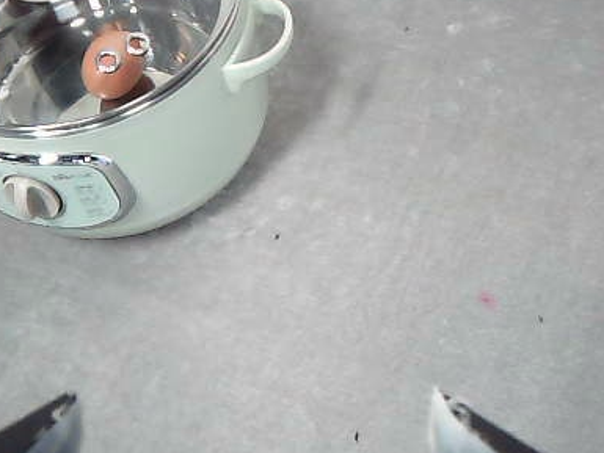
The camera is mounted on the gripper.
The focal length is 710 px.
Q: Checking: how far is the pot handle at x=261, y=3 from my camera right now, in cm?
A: 48.6 cm
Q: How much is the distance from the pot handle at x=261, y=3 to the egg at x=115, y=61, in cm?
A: 11.9 cm
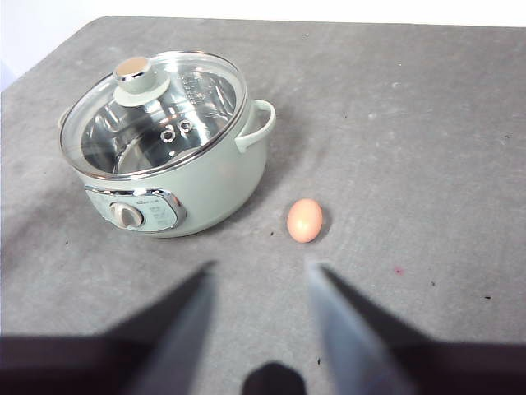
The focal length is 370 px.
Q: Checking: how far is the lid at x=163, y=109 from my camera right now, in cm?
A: 51.9 cm
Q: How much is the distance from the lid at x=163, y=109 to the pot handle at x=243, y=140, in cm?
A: 16.5 cm
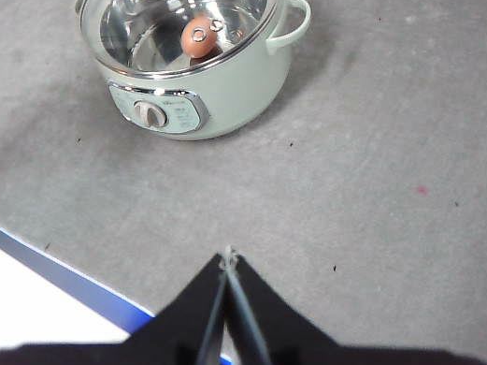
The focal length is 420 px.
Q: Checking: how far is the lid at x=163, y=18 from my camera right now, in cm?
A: 56.1 cm
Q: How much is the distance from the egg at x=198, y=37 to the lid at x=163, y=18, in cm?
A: 7.3 cm
